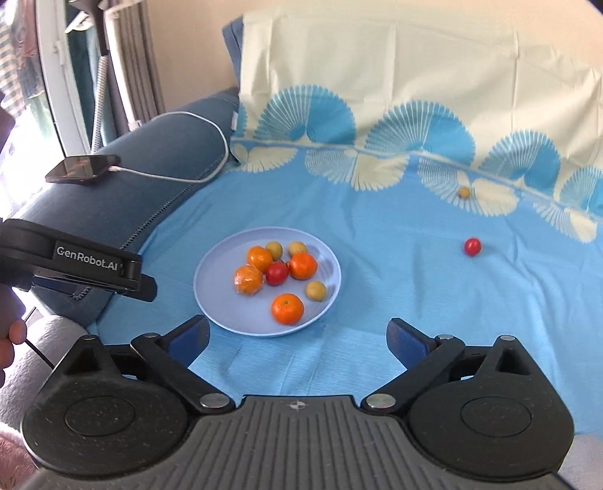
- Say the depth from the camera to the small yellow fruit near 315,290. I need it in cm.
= 35
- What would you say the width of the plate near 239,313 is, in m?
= 0.19
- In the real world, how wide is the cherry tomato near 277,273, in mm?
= 30
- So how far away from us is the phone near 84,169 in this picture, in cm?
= 34
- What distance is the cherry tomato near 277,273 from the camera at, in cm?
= 36
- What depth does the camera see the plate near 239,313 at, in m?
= 0.34
